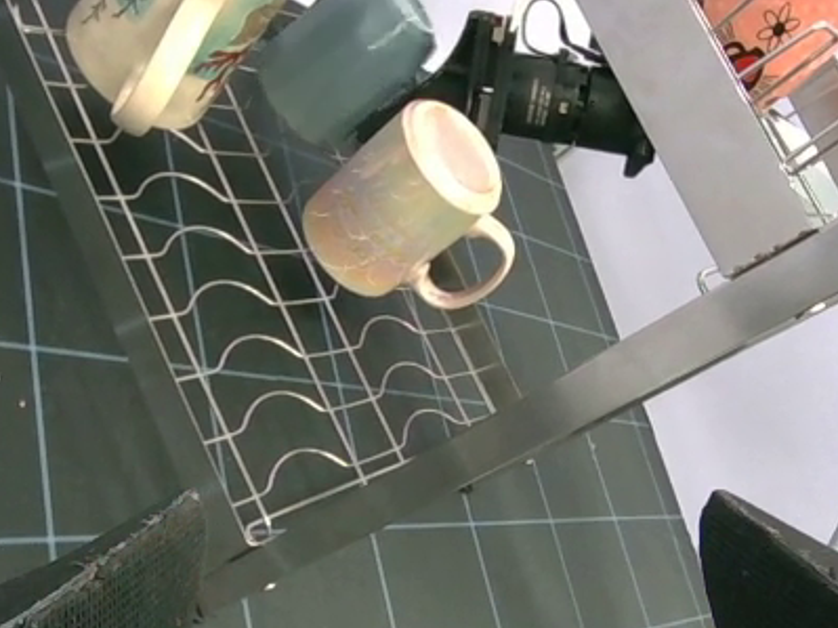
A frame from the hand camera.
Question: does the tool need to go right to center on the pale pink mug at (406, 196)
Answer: nope

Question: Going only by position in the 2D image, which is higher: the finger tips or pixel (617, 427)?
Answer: pixel (617, 427)

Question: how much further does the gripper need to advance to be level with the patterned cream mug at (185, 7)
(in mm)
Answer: 363

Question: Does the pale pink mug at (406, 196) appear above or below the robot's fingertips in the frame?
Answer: above

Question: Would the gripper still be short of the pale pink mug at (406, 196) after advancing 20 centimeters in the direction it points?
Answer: yep

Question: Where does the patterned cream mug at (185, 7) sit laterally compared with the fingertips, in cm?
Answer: left: 14.4

